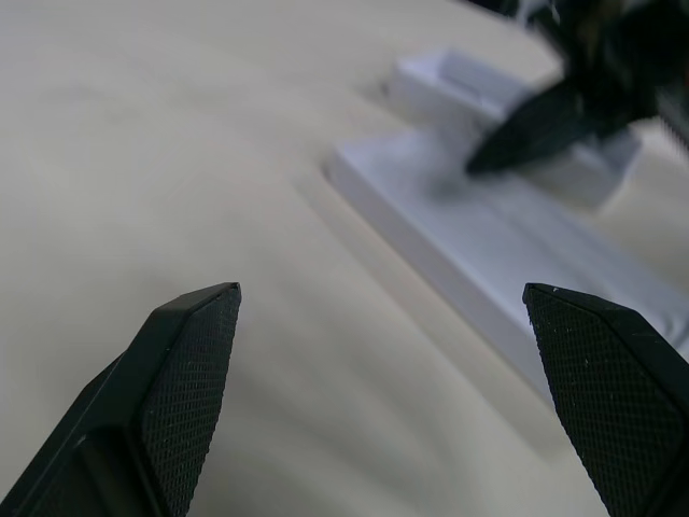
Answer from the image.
(1) is pixel (x=579, y=379) closer than 6 cm to the camera
True or false?
Solution: false
(2) For pixel (x=394, y=114) and pixel (x=158, y=494), whose distance to the camera is larger?
Solution: pixel (x=394, y=114)
(3) Please estimate how far pixel (x=158, y=494) lies from pixel (x=399, y=291). [centimeters] No need to be exact.
Solution: ~15 cm
(4) Are the camera and pixel (x=629, y=432) separated by more than 10 cm? True or false?
Solution: false
(5) Tell me how far into the scene pixel (x=581, y=304) sits, measured from the camera. [centimeters] No need to be exact.
Solution: ~8 cm
(6) Tell me how far into the scene pixel (x=399, y=291) sits, measured from the camera. [centimeters] No need to be exact.
Solution: ~20 cm
(7) depth of pixel (x=326, y=401)
[centimeters] No need to be exact.
Solution: ~15 cm
(8) How far from pixel (x=629, y=432) is pixel (x=326, y=401) in centimeters? No need to be exact.
Solution: ~10 cm
